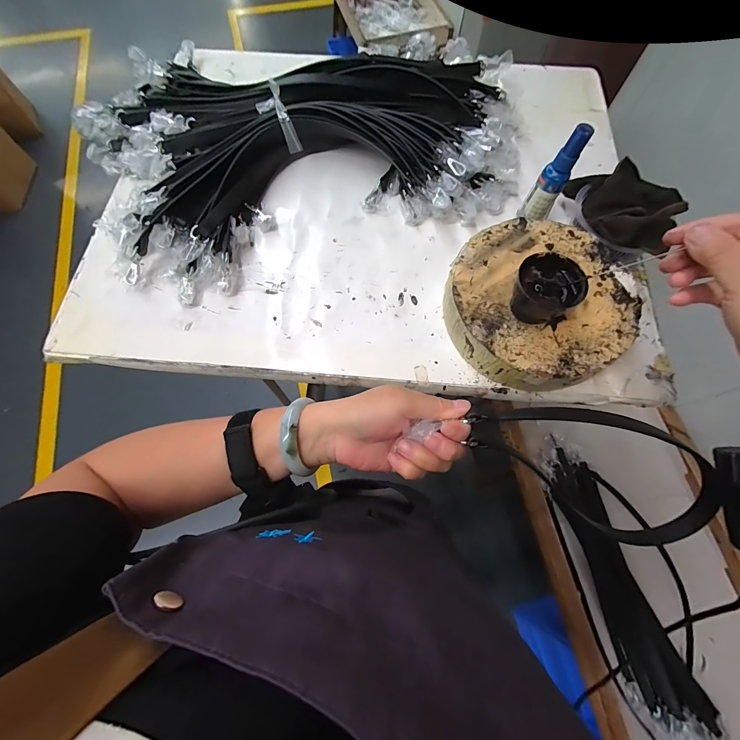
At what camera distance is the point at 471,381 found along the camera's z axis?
38.2 cm

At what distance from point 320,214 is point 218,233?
0.459ft

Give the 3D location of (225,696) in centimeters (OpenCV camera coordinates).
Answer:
(-5.3, 11.9, 12.1)

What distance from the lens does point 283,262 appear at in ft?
1.437

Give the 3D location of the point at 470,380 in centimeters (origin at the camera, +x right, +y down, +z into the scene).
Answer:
(11.6, 1.2, 38.2)

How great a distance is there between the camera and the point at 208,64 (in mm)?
570

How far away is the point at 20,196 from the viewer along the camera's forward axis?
65.21 inches

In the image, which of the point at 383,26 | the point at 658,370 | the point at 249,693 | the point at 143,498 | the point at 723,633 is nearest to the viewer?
the point at 249,693

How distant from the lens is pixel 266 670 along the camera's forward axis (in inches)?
4.57

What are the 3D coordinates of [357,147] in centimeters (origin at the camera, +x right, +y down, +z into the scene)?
(-1.9, -34.1, 50.6)

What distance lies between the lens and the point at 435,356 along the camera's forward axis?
39.4 centimetres

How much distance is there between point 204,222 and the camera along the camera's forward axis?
417mm

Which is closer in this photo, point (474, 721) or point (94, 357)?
point (474, 721)

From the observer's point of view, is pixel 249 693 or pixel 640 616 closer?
pixel 249 693

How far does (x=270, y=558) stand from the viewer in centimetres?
17.8

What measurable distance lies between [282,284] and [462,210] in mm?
263

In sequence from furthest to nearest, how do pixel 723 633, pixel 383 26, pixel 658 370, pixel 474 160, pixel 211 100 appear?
pixel 383 26 → pixel 723 633 → pixel 211 100 → pixel 474 160 → pixel 658 370

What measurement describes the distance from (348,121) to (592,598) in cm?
97.7

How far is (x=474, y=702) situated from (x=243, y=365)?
1.142 ft

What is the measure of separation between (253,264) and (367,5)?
174.1 cm

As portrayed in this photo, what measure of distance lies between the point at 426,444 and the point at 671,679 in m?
0.823

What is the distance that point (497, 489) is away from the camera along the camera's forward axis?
4.102 ft

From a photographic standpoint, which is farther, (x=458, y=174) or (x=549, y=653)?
(x=549, y=653)
